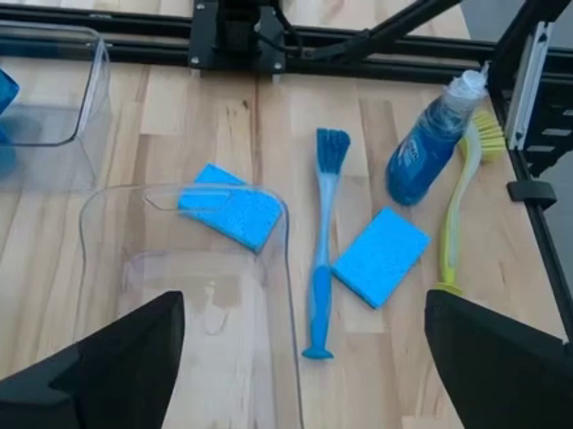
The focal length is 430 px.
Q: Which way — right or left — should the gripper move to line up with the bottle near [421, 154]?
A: right
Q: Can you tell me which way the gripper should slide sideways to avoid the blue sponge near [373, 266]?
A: left
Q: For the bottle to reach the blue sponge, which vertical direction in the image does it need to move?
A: down
